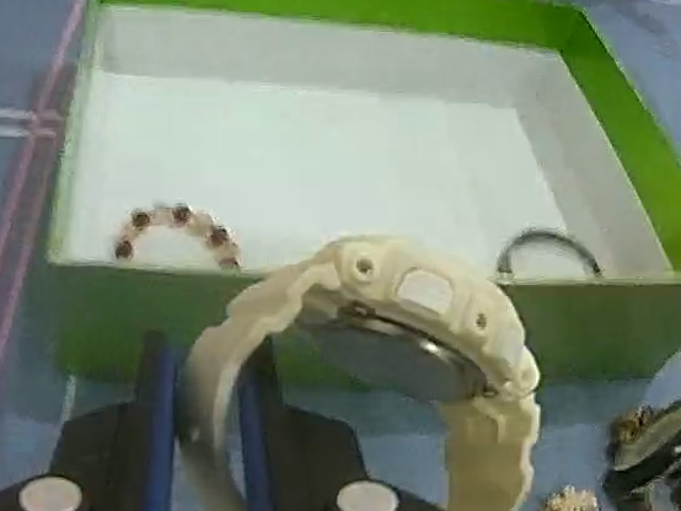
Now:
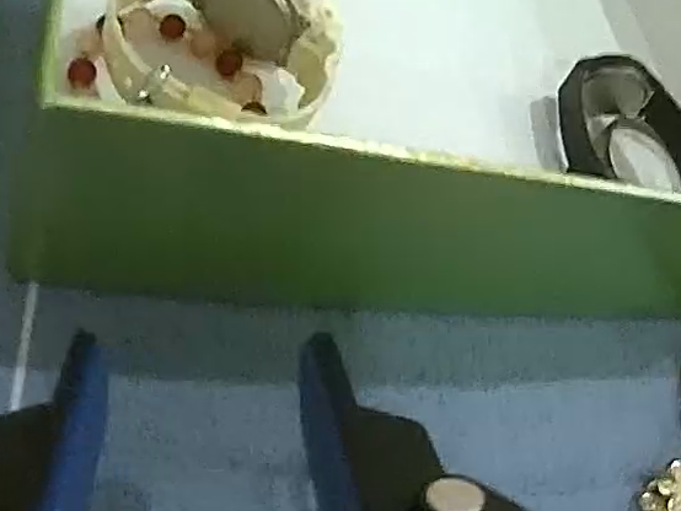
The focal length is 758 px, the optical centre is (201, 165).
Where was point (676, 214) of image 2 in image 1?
moved
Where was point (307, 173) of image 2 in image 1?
[198, 286]
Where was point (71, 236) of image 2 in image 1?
[85, 339]
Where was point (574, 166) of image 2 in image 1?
hidden
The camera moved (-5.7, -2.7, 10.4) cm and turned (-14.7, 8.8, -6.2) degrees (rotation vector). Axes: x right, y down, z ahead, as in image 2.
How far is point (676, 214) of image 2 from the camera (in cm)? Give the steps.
Match in image 1: it moved, so can't triangulate
Depth by eye ≈ 15.5 cm
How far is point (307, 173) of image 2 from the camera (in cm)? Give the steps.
Match in image 1: (198, 286)
Lens distortion: small
With the camera's turn undone = (198, 286) rotated by (14.7, -8.8, 6.2) degrees = (78, 83)
Parallax in x = 78 − 307 = -229 px
Pixels from centre = 78 − 201 = -123 px
Depth = (focal length × move right − pixels from centre × move ahead) ÷ parallax = (758 × (-5.7) − (-123) × 10.4) ÷ (-229) = (-4320.6 − (-1279.2)) ÷ (-229) = -3041.4 ÷ (-229) = 13.3 cm
